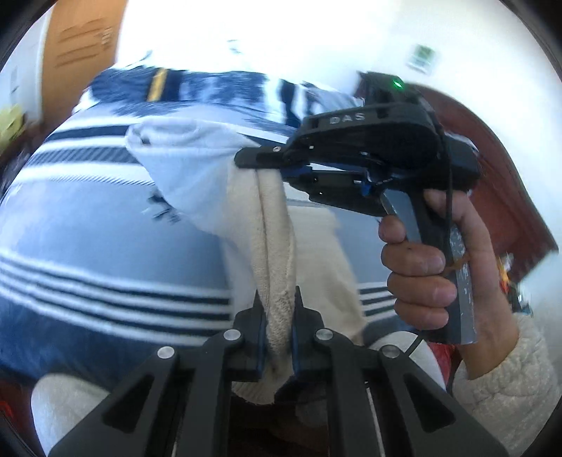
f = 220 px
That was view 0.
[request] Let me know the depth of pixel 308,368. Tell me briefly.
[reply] The depth is 0.069 meters.
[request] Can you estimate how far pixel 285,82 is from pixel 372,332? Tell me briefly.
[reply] ~1.129 meters
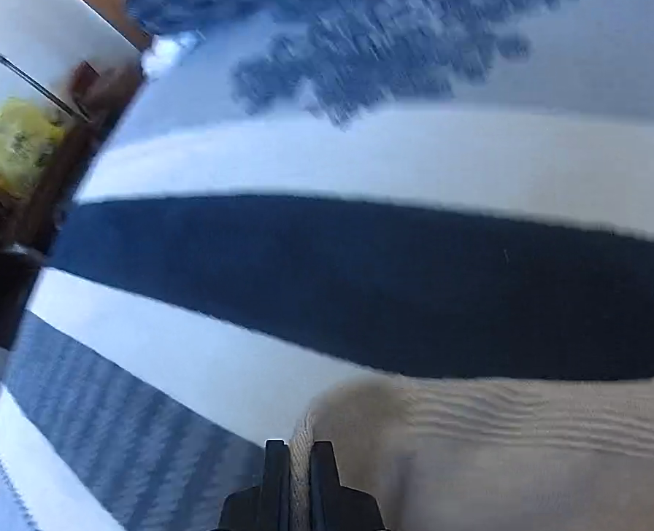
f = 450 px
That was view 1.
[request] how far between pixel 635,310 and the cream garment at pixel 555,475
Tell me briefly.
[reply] About 0.094 meters.
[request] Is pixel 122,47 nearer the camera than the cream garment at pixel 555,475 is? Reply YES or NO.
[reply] NO
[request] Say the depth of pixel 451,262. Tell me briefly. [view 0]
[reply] That's 0.104 meters.
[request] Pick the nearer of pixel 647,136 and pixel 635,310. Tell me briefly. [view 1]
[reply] That would be pixel 635,310.
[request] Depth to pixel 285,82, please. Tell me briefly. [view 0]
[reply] Roughly 0.909 meters from the viewpoint.
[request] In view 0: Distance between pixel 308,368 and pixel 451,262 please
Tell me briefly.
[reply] I get 0.109 meters.
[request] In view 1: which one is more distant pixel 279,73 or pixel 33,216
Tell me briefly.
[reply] It's pixel 33,216.
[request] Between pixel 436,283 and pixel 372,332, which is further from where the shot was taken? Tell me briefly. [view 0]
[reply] I think pixel 372,332.
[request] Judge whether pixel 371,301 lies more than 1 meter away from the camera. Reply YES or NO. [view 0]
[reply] NO
